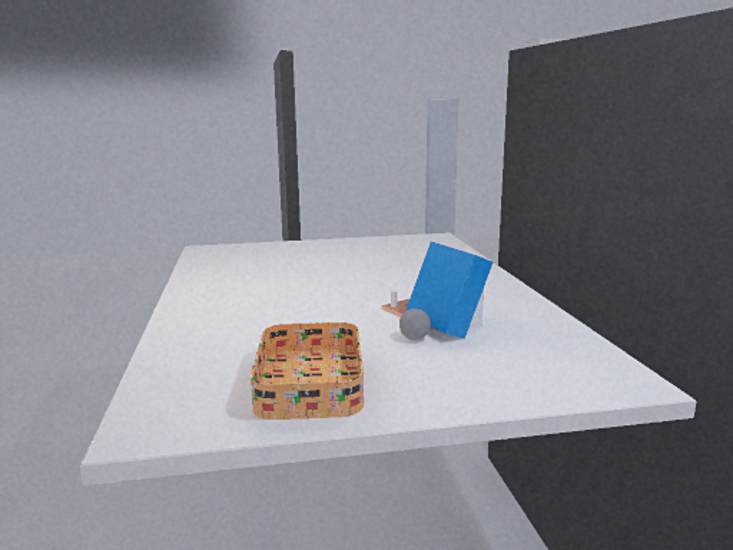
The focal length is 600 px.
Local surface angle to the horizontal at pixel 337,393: 90°
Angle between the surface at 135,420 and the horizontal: 0°
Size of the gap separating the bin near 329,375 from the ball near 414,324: 9 centimeters
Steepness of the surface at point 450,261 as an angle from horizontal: 66°
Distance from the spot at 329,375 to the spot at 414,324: 19 centimeters
